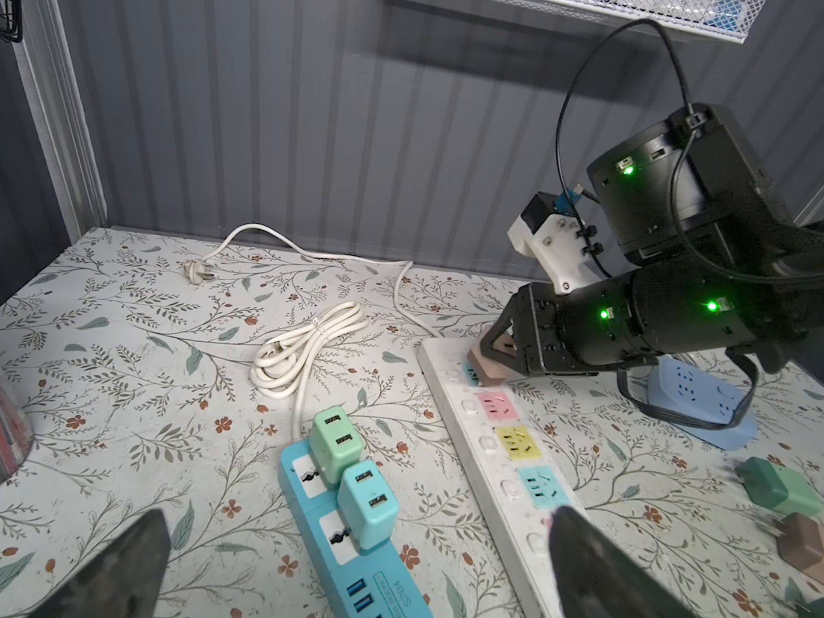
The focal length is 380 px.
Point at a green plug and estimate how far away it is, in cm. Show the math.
Location: (775, 485)
Opposite edges: (771, 509), (786, 468)
Apparent size = √((786 − 771)² + (509 − 468)²) = 44 px
Physical size ≈ 4.4 cm
Depth = focal length × physical size ÷ apparent size = 380 × 4.4 ÷ 44 = 38.0 cm
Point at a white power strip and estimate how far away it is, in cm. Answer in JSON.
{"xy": [518, 494], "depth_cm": 32.0}
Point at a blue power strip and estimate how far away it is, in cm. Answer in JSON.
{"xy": [374, 597], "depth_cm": 25.0}
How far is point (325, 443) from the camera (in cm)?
28.3
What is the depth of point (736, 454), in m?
0.431
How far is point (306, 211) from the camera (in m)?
0.648
